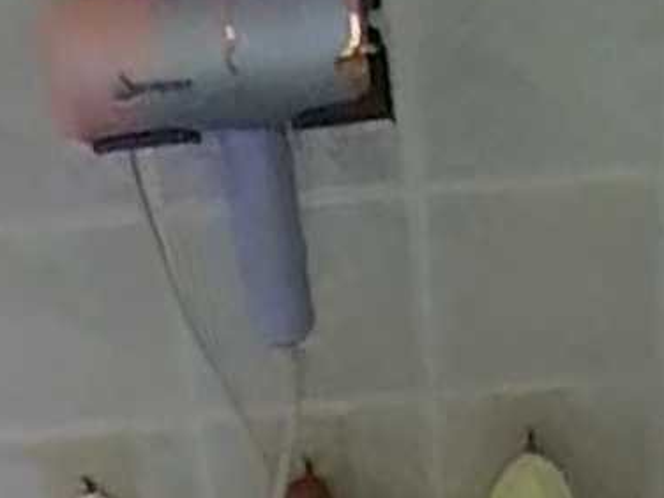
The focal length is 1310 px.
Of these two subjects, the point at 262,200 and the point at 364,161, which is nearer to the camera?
the point at 262,200

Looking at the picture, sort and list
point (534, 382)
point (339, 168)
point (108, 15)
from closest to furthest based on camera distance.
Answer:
1. point (108, 15)
2. point (339, 168)
3. point (534, 382)

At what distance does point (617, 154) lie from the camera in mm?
786

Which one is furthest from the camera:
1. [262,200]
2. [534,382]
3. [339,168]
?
[534,382]

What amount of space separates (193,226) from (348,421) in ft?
0.573

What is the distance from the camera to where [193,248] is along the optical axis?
29.58 inches

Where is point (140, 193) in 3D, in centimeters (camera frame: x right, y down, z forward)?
(-10.1, -3.0, 70.5)

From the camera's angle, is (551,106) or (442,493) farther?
(442,493)

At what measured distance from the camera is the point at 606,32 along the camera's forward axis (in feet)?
2.422

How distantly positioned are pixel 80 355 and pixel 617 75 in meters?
0.360

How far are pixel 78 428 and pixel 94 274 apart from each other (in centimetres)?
12.7

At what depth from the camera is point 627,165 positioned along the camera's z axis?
2.590 ft

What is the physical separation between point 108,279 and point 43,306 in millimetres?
48

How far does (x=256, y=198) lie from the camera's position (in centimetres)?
66.5

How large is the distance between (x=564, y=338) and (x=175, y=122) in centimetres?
35.0

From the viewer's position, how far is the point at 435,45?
2.374 ft

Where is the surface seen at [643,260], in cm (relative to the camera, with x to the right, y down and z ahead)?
(19.5, 0.8, 81.2)

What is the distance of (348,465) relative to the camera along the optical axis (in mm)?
842

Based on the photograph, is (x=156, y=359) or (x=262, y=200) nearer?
(x=262, y=200)

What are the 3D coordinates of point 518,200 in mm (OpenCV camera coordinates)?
(114, -29, 795)

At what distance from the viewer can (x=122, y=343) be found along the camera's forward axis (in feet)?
2.604

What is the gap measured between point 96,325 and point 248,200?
0.171 metres

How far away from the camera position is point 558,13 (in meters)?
0.731
